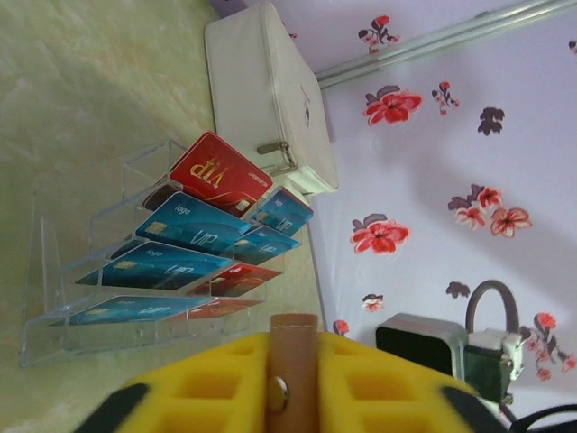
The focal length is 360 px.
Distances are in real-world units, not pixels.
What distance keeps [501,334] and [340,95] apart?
700 millimetres

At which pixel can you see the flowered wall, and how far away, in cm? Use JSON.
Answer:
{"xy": [433, 207], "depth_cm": 71.4}

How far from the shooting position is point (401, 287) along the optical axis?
2.360ft

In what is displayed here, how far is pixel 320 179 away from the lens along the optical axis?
1.674 ft

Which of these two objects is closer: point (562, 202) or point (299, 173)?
point (299, 173)

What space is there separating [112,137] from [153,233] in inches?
4.81

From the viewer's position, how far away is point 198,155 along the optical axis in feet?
0.633

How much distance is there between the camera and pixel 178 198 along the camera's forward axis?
189 millimetres

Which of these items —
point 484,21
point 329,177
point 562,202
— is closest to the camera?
point 329,177

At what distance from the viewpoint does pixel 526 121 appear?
0.670 metres

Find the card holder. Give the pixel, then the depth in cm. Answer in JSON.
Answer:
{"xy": [295, 336], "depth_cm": 7.3}

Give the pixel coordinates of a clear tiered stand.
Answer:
(45, 262)

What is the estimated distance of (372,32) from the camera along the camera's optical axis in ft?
2.244

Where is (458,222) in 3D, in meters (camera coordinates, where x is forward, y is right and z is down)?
(0.696, 0.335, 0.012)

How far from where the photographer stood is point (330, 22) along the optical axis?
0.634 m

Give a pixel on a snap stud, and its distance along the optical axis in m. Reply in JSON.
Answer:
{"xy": [278, 389], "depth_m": 0.068}

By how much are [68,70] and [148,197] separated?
0.467 feet

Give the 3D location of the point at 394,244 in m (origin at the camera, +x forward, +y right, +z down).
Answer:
(0.732, 0.219, 0.057)

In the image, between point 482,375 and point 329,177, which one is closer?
point 482,375

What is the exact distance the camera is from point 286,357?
0.233 feet

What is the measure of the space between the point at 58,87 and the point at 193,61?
21.2 centimetres

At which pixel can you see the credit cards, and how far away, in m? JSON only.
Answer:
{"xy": [194, 226], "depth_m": 0.217}

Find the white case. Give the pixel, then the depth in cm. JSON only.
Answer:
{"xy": [262, 81], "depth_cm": 42.1}
